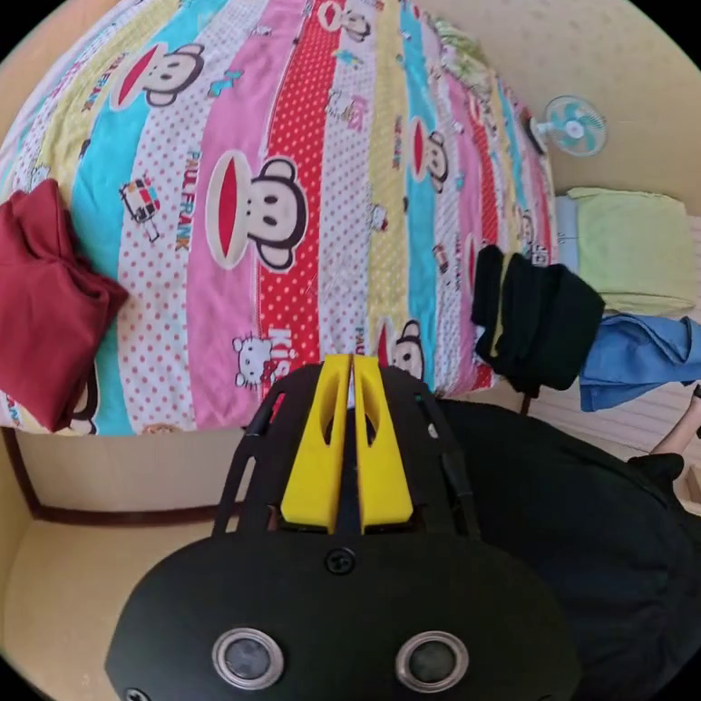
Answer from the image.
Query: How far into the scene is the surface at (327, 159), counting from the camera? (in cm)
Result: 39.8 cm
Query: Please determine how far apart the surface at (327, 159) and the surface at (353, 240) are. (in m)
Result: 0.167 m
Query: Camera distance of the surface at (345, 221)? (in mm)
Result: 440 mm
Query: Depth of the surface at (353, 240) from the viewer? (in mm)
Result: 457 mm
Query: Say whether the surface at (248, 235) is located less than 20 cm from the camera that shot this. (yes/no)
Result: No
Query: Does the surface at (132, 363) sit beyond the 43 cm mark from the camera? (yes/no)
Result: No
